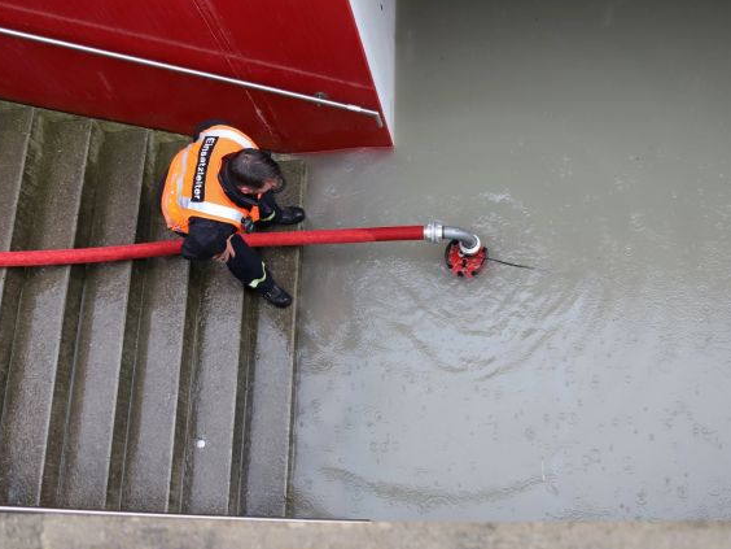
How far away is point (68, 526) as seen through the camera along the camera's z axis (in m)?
2.83

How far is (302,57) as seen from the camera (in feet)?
12.1

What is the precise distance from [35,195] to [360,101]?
5.53ft

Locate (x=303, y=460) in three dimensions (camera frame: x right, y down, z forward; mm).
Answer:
(-300, 905, 3901)

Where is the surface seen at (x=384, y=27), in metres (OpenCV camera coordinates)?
(0.10, -1.35, 4.38)

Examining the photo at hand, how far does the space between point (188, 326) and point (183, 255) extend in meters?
0.56

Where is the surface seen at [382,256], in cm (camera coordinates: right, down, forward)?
(9, -10, 418)

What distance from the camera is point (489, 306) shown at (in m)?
4.00

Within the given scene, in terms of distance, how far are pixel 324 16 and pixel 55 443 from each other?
87.0 inches

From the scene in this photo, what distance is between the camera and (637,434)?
3706 mm

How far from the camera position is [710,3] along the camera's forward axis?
4.54 meters

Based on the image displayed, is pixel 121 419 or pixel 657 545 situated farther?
pixel 121 419

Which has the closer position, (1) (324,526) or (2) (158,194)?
(1) (324,526)

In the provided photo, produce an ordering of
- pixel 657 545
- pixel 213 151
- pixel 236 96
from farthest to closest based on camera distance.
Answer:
pixel 236 96
pixel 213 151
pixel 657 545

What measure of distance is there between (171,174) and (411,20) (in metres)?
2.01

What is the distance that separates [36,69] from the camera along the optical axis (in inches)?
152

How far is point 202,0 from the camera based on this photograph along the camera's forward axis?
3385 mm

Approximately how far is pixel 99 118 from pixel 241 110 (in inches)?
31.6

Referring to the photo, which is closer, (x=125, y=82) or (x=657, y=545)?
(x=657, y=545)

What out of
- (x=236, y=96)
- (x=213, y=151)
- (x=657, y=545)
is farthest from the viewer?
(x=236, y=96)

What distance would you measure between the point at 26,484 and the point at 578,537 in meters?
2.28

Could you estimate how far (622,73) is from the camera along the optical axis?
442 cm

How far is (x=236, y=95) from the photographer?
13.0 ft
